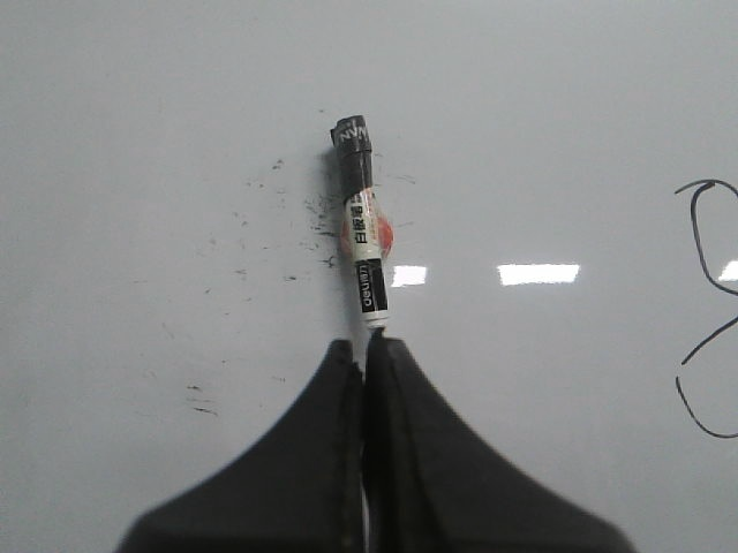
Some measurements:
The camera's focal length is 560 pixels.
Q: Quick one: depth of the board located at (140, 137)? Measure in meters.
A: 0.334 metres.
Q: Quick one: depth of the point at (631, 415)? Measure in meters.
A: 0.322 metres.
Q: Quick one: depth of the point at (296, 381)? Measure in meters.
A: 0.320 metres.
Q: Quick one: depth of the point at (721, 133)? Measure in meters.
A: 0.342 metres.
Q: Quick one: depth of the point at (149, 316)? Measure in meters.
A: 0.322 metres.
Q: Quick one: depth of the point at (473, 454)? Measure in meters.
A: 0.077 metres.
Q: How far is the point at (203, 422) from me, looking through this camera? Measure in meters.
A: 0.317 metres.
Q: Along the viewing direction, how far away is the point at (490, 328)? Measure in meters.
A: 0.325 metres.
